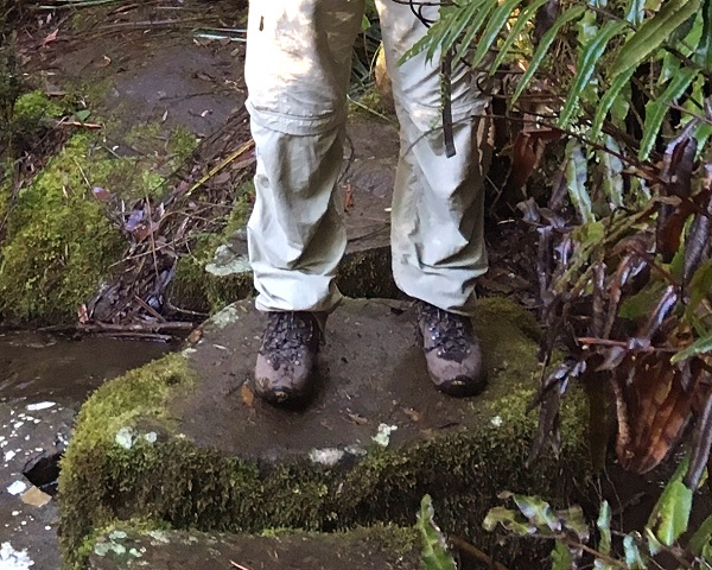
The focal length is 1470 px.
Could you tell me the width of the hiking boot at (288,356)?

0.10 m.

Whats the length of the twig at (134,327)

0.28 m.

Say which is nearer to the lens: the twig at (134,327) or the hiking boot at (288,356).

The hiking boot.

